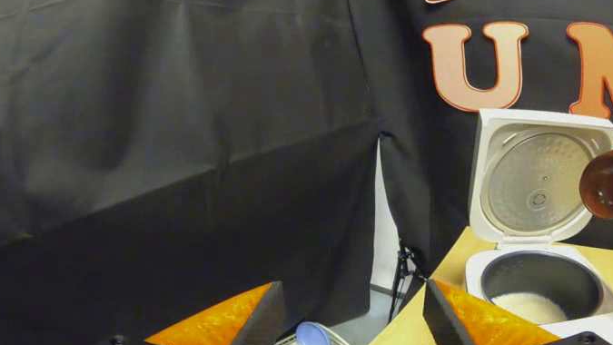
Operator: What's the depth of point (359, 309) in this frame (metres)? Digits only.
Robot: 1.233
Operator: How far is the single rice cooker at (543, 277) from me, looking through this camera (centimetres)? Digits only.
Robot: 35.2
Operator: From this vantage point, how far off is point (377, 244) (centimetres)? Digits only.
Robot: 121.6
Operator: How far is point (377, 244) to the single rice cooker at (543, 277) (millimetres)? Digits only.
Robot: 882
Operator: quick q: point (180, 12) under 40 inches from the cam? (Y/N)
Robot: Y.
